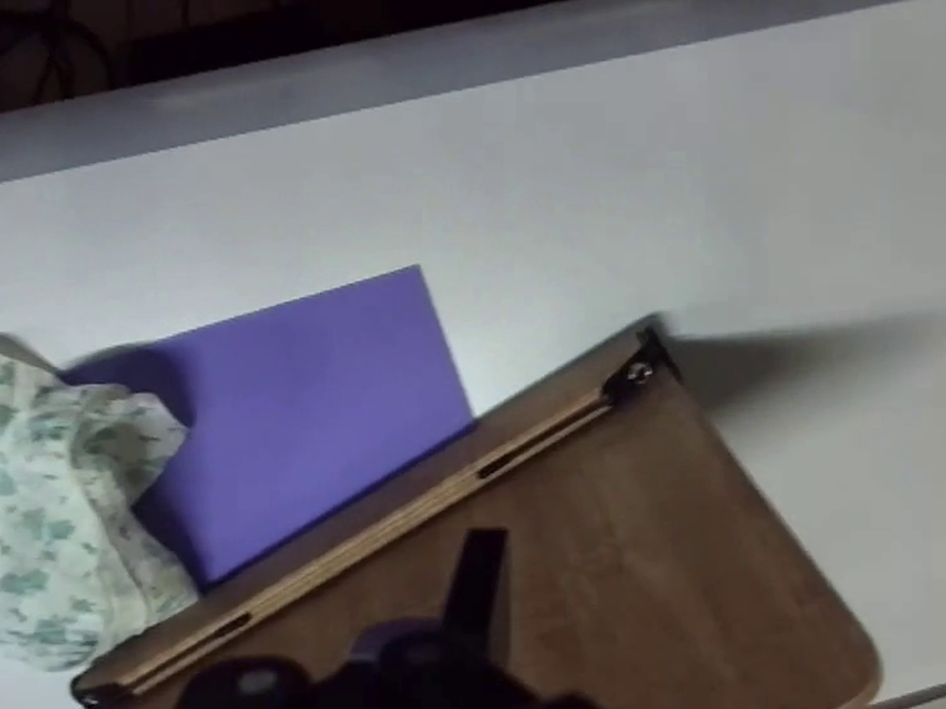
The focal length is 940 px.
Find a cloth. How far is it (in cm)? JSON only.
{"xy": [60, 578], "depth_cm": 50.6}
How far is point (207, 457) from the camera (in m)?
0.547
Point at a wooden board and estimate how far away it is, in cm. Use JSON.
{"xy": [684, 620], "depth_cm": 40.0}
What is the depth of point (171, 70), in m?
1.124
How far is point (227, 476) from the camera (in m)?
0.551
